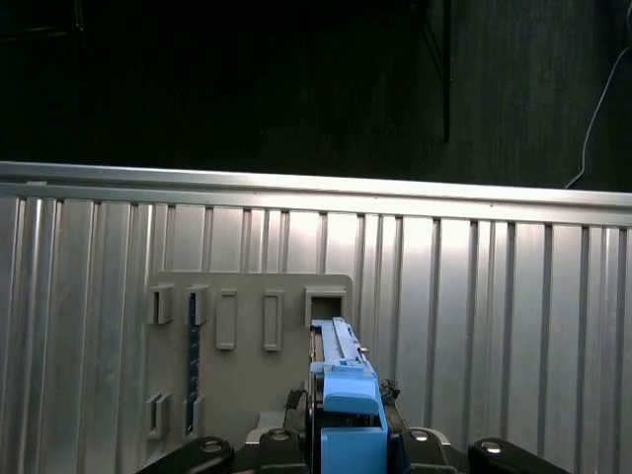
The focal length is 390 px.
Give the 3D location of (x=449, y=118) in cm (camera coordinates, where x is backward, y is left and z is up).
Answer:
(-117.3, -40.5, 36.9)

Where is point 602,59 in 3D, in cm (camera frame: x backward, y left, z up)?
(-119.3, -88.7, 56.0)

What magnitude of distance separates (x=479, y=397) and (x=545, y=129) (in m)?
1.06

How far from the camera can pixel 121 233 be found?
40.2 cm

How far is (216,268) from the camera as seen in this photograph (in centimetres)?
40.2

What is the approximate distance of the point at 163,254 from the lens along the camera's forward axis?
403 mm

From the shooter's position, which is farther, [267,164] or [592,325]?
[267,164]

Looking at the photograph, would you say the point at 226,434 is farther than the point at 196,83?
No

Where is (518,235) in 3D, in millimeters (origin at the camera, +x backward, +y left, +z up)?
(-406, -213, 6)

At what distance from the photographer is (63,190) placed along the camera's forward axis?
0.40m

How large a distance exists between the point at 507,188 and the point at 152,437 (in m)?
0.43

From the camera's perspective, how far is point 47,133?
1187 mm

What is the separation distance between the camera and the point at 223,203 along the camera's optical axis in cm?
40.3

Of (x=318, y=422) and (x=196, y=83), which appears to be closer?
(x=318, y=422)

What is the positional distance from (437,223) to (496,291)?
0.306 feet

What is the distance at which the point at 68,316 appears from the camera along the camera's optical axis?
0.40 meters

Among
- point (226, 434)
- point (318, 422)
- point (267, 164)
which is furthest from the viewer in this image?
point (267, 164)

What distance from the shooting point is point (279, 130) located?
118.0cm

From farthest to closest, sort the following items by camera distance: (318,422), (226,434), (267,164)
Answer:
1. (267,164)
2. (226,434)
3. (318,422)

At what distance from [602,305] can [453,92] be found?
3.070 ft

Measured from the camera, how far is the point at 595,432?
0.40 meters

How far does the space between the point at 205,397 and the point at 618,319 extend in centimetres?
43.5

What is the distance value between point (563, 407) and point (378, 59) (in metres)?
1.07
